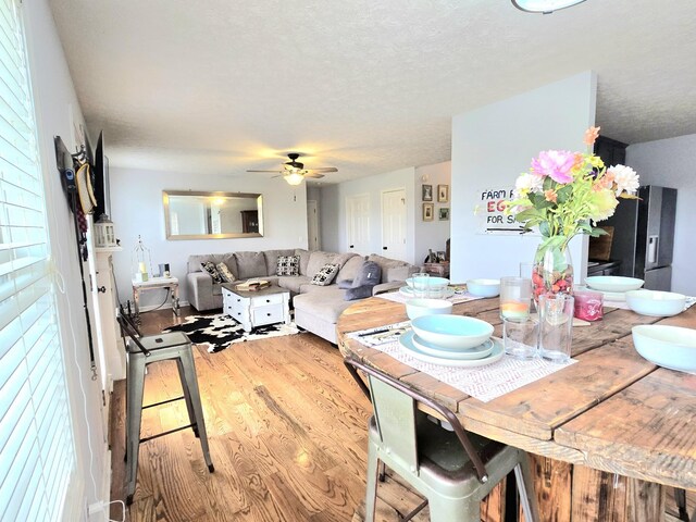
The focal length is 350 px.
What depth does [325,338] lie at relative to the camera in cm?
363

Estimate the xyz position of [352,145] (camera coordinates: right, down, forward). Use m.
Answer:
(0.06, -1.39, 4.25)

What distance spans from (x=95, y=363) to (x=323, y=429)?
1330 mm

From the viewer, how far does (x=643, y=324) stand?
1.29 metres

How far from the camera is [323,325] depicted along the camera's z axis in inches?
144

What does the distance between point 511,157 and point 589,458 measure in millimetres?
2637

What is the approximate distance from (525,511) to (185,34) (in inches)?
96.6

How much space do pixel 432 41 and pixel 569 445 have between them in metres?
1.98

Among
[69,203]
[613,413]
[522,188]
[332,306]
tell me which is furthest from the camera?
[332,306]

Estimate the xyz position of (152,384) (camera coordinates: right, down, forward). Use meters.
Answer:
(-1.59, 1.01, 2.89)

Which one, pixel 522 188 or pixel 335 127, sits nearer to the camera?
pixel 522 188

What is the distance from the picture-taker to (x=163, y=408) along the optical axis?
8.23ft

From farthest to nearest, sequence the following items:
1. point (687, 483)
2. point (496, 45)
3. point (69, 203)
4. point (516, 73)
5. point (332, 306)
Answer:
point (332, 306), point (516, 73), point (496, 45), point (69, 203), point (687, 483)

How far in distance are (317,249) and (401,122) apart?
19.3 feet

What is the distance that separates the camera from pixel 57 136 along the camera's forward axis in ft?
4.59

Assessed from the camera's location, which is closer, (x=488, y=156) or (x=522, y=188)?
(x=522, y=188)

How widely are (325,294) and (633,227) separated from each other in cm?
336

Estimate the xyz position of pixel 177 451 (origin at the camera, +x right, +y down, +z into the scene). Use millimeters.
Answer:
(-970, 1088, 2018)

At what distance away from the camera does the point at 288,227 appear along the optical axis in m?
6.96

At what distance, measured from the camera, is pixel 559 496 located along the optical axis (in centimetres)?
108

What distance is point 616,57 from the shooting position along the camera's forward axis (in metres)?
2.13

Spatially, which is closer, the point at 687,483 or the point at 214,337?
the point at 687,483

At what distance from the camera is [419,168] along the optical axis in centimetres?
611
